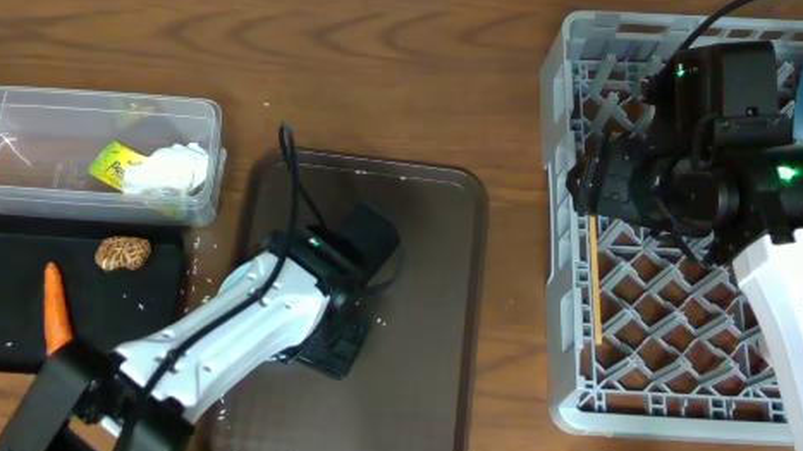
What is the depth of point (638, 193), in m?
0.63
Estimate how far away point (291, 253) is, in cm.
60.4
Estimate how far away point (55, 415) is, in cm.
44.5
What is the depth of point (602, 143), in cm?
65.7
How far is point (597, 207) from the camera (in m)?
0.64
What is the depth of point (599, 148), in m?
0.66
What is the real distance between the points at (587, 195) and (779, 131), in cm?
17.0
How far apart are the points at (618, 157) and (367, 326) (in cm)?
28.9
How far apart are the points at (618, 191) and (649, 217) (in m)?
0.03
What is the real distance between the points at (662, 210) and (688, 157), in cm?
4.5
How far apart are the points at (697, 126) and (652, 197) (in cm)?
7.6
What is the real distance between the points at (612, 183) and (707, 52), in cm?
13.6
